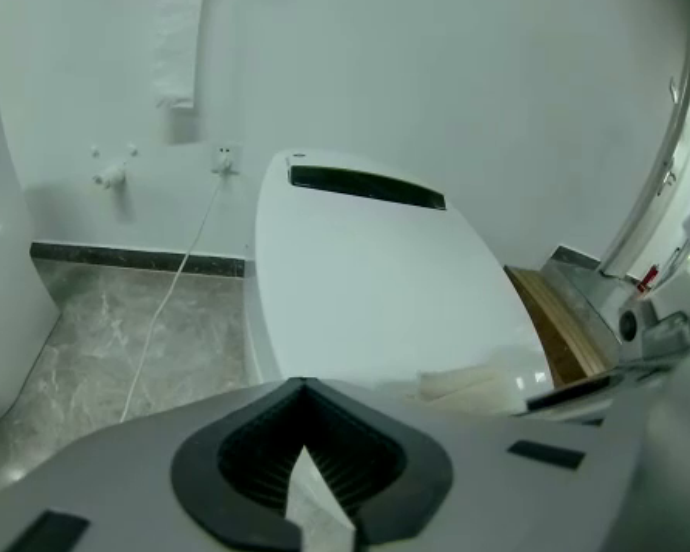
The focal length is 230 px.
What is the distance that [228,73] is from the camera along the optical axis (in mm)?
397

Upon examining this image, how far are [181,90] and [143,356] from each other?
2.306ft

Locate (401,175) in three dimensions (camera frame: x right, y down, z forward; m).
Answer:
(0.114, -0.194, 0.436)

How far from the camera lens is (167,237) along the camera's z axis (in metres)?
0.644

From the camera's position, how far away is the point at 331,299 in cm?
21.8

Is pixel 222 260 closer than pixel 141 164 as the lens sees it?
No

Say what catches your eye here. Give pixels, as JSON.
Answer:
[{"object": "cloth", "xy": [469, 384]}]

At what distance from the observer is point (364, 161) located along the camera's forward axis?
1.436ft

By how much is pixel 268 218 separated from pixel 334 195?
4.78 inches

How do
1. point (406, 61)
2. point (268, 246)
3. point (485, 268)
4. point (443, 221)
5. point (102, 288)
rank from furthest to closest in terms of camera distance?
point (102, 288) → point (406, 61) → point (443, 221) → point (485, 268) → point (268, 246)

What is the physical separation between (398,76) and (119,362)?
1095 millimetres

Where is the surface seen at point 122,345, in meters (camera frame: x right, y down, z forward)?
(-0.647, 0.221, 0.488)

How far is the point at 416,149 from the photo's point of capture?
2.085 feet

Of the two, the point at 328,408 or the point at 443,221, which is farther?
the point at 443,221

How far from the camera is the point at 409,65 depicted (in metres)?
0.475

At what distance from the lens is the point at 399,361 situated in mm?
203

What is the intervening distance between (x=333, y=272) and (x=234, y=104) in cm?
53.6

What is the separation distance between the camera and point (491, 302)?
0.300 meters
